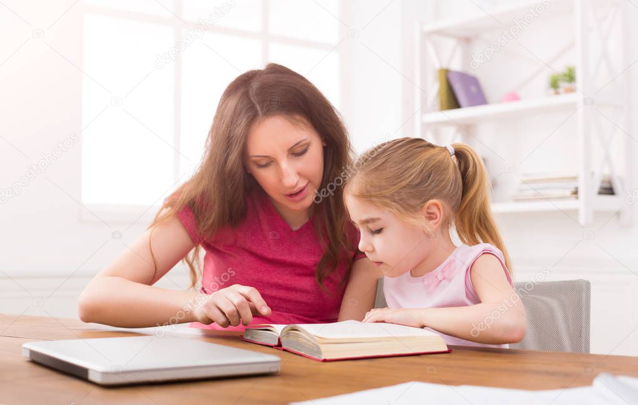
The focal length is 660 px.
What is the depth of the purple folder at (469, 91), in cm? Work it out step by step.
Opposite edges: (448, 70), (487, 103)
Actual span ≈ 26.5 cm
Span in pixels = √((487 - 448)² + (103 - 70)²) = 51 px
Depth = focal length · actual span / span in pixels = 660 · 26.5 / 51 = 342.9 cm
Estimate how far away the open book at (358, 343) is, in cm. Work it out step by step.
Opposite edges: (249, 342), (438, 334)
Actual span ≈ 28.5 cm
Span in pixels = √((438 - 249)² + (342 - 334)²) = 189 px
Depth = focal length · actual span / span in pixels = 660 · 28.5 / 189 = 99.5 cm
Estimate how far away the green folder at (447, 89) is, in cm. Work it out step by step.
Opposite edges: (441, 68), (450, 110)
Actual span ≈ 22.4 cm
Span in pixels = √((450 - 441)² + (110 - 68)²) = 43 px
Depth = focal length · actual span / span in pixels = 660 · 22.4 / 43 = 343.8 cm
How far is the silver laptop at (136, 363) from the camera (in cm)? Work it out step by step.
Opposite edges: (41, 365), (267, 353)
Actual span ≈ 26.7 cm
Span in pixels = √((267 - 41)² + (365 - 353)²) = 226 px
Depth = focal length · actual span / span in pixels = 660 · 26.7 / 226 = 78.0 cm
